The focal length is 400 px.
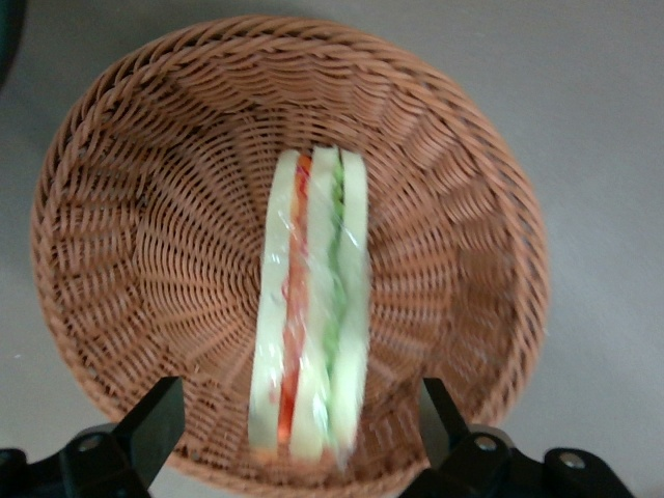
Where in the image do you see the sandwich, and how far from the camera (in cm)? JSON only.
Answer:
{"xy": [311, 311], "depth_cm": 17.8}

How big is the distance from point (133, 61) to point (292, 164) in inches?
3.62

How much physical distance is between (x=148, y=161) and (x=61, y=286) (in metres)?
0.094

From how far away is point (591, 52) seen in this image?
0.727 feet

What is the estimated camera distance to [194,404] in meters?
0.295

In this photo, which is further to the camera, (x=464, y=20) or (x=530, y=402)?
(x=530, y=402)

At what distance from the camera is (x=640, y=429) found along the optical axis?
0.950ft

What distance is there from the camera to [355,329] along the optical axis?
0.597 ft

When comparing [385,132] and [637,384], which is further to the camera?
[637,384]

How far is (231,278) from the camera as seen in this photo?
271mm

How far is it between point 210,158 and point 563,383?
0.287m

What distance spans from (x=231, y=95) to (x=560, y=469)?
8.81 inches

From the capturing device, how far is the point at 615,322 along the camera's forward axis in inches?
10.52

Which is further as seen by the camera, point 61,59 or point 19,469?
point 61,59

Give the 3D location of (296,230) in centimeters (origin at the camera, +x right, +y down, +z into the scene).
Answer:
(-1.9, -1.2, 19.7)

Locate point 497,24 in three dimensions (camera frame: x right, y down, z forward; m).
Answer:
(0.090, -0.128, 0.222)

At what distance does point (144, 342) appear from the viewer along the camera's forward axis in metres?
0.289

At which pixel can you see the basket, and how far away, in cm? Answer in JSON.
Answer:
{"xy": [136, 208], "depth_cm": 26.7}

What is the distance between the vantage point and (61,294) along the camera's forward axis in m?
0.249
